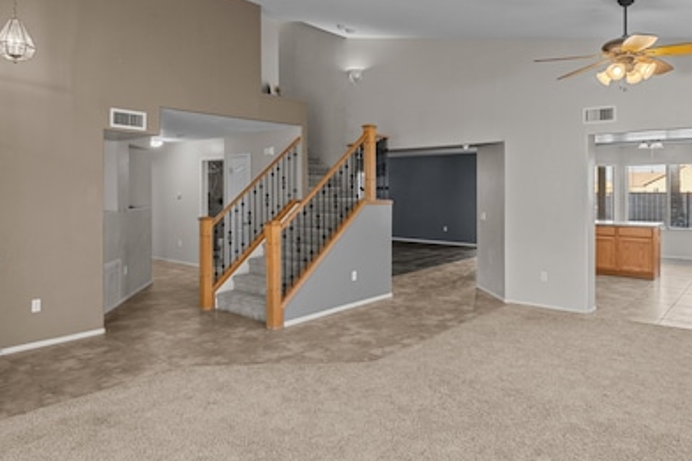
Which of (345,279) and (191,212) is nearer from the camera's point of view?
(345,279)

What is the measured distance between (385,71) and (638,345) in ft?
17.2

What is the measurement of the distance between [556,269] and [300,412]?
4468mm

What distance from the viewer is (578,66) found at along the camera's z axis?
6.63 m

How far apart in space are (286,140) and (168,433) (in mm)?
5719

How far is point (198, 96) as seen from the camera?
6408mm

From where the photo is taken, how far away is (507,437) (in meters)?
3.43

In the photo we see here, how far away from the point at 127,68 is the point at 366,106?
4173mm

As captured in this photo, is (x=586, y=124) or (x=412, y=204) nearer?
(x=586, y=124)

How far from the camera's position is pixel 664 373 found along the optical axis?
15.4 feet

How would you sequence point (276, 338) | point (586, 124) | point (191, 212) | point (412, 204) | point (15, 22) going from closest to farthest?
point (15, 22) → point (276, 338) → point (586, 124) → point (191, 212) → point (412, 204)

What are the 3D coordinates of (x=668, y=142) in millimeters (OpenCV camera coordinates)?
(6267, -1755, 10709)

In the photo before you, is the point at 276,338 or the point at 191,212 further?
the point at 191,212

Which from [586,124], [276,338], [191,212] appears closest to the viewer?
[276,338]

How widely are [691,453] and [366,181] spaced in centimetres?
463

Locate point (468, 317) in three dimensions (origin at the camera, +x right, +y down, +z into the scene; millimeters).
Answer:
(1459, 1016, 6660)

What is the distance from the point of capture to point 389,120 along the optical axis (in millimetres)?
8545

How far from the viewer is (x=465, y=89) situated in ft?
24.9

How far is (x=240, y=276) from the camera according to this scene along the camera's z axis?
23.4 ft

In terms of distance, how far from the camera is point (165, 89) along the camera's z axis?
239 inches

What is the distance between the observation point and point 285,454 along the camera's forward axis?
3161mm

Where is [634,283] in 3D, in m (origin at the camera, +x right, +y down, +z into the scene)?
(4.60, 0.82, 8.95)

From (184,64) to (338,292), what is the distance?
10.9 feet
